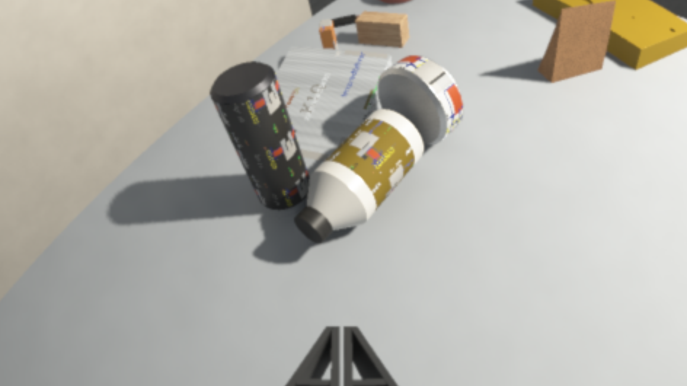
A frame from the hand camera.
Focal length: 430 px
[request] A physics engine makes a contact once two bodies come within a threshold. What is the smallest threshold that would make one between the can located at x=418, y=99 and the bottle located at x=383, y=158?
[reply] 2.2 centimetres.
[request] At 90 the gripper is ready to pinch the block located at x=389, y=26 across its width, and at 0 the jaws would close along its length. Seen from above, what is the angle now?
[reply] 25°.
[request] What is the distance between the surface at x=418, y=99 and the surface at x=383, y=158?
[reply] 7.1 centimetres.
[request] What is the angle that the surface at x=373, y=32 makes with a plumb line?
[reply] 0°.
